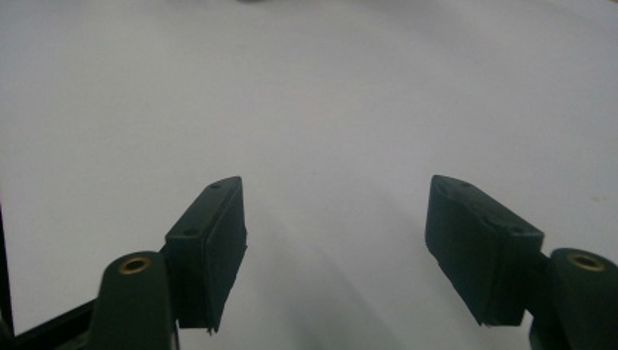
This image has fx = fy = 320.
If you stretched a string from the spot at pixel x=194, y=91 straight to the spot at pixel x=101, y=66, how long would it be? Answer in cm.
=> Roughly 7.5 centimetres in a straight line.
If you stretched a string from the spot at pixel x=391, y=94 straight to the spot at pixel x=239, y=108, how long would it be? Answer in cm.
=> Roughly 10.0 centimetres in a straight line.
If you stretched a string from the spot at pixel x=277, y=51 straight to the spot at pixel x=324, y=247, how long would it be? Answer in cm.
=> Roughly 16.0 centimetres in a straight line.
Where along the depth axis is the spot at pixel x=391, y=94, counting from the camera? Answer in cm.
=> 21.2 centimetres.
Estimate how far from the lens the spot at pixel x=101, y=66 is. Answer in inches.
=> About 8.7 inches.
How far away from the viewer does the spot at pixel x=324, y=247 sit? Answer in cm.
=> Its depth is about 14.5 centimetres.
